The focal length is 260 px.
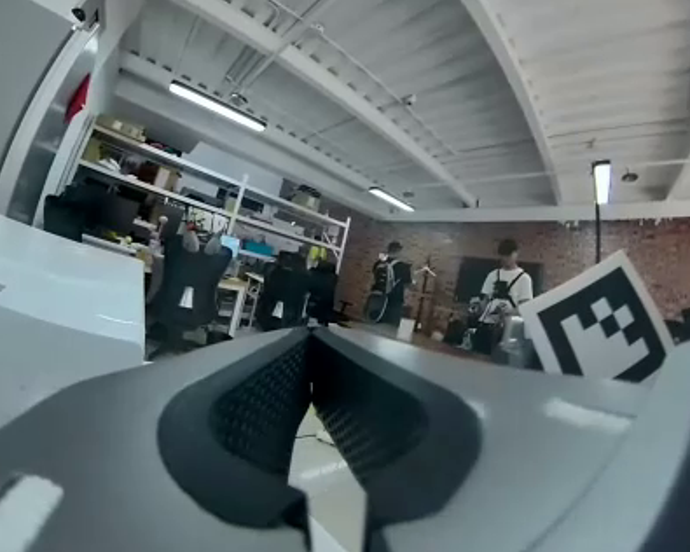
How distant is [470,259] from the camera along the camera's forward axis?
13.745ft

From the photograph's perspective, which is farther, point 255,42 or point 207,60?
point 207,60

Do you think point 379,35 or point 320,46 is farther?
point 320,46

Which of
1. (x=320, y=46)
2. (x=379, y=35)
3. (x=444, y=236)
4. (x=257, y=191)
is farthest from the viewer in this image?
(x=444, y=236)

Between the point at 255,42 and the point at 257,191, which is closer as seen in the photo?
the point at 255,42

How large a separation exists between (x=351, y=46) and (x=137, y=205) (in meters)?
2.54

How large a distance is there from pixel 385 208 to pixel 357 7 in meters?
3.55

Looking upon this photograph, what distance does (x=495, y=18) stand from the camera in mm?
1039

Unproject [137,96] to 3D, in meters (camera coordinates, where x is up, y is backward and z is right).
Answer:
(2.075, -2.159, -2.606)

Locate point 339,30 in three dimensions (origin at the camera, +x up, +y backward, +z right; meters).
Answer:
(1.860, -1.456, 0.003)

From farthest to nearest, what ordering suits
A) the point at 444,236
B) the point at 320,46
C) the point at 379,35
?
the point at 444,236
the point at 320,46
the point at 379,35

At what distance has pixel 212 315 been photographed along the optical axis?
1.99 meters

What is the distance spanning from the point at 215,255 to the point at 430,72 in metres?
2.33

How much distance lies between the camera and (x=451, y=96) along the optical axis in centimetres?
204.9

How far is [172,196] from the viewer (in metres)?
2.40

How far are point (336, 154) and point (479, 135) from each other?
213.0 centimetres

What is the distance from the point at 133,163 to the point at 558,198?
5899mm

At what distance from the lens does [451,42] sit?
55.61 inches

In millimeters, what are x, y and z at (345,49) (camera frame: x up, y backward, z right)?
(1854, -1661, 41)

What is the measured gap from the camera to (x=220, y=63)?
6.420 feet

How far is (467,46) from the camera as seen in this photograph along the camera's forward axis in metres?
1.41

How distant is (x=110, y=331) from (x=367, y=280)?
4861 mm

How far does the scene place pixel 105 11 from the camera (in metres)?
0.62
